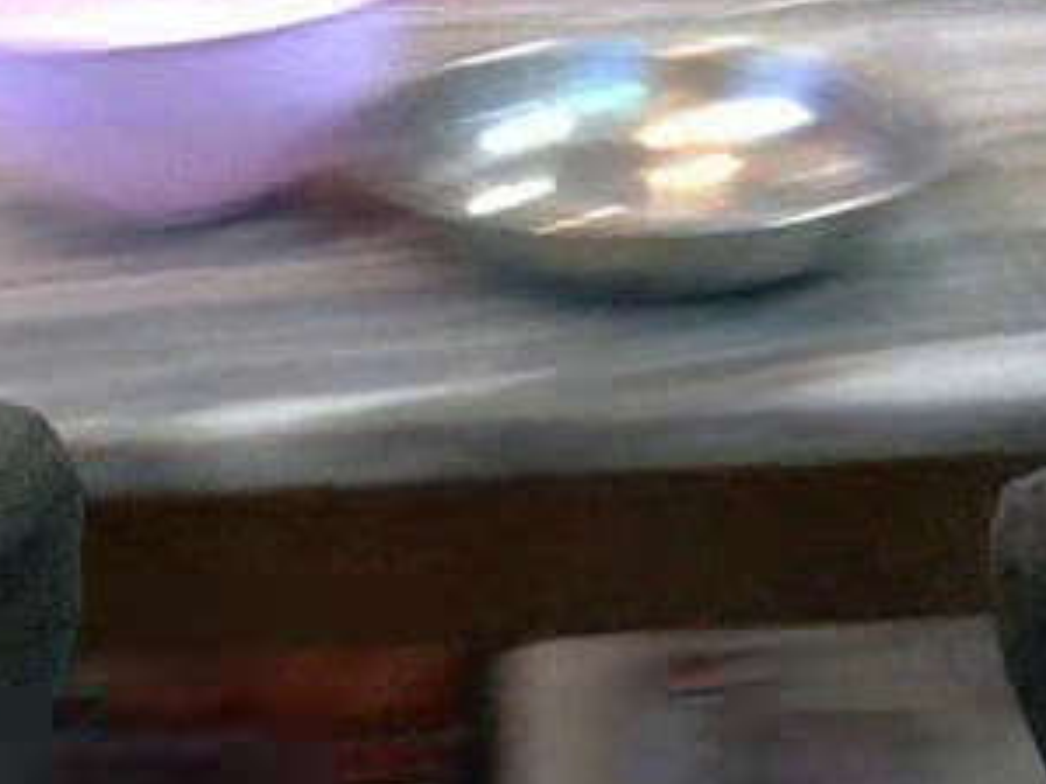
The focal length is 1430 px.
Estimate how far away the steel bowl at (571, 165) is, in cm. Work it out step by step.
Actual size ≈ 15.2 cm
Edge pixels: (369, 160), (932, 176)
Size in the image = √((932 - 369)² + (176 - 160)²) = 563 px
Distance = focal length × actual size / size in the image = 1430 × 15.2 / 563 = 38.6 cm
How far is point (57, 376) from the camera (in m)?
0.340
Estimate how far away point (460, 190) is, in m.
0.399
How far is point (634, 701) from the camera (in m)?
0.901
